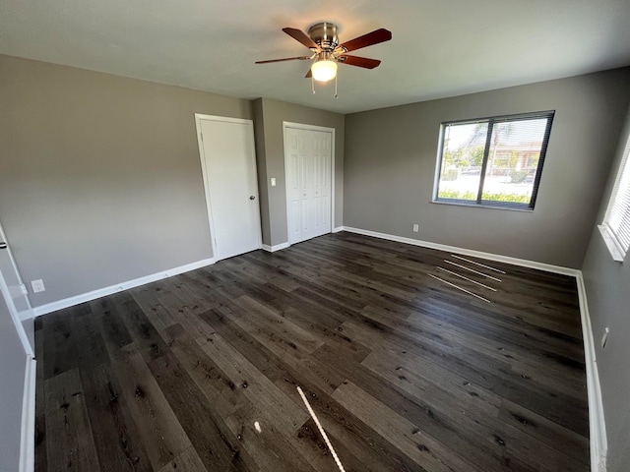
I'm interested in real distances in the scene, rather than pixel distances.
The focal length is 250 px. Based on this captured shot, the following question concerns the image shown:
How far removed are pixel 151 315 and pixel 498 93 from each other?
5.06m

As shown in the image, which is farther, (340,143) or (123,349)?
(340,143)

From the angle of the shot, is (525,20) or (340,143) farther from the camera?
(340,143)

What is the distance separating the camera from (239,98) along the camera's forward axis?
3.74m

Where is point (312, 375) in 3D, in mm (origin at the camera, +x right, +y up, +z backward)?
(-18, -1015, -1812)

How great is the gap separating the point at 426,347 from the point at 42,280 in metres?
3.80

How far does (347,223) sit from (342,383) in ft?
13.6

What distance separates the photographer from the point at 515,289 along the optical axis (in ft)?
9.62

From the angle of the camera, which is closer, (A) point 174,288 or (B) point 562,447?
(B) point 562,447

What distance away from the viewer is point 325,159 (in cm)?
502

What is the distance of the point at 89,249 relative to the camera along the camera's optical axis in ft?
9.13

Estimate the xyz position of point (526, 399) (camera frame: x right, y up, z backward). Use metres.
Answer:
(1.35, -1.05, -1.59)

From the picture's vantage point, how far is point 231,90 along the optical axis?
336cm

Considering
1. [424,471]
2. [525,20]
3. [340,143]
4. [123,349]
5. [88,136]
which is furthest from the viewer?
[340,143]

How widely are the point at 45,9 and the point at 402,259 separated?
4285 millimetres

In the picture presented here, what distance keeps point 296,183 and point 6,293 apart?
3.63m

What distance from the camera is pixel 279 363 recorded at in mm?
1924

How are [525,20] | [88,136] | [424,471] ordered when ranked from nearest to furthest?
[424,471] < [525,20] < [88,136]

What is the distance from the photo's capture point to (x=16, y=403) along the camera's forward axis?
1.36 m

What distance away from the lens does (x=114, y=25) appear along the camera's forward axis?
5.78 ft

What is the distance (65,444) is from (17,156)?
252cm

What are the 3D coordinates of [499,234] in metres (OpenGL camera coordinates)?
(2.73, 0.02, -3.68)

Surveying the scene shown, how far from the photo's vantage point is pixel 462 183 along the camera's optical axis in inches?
157
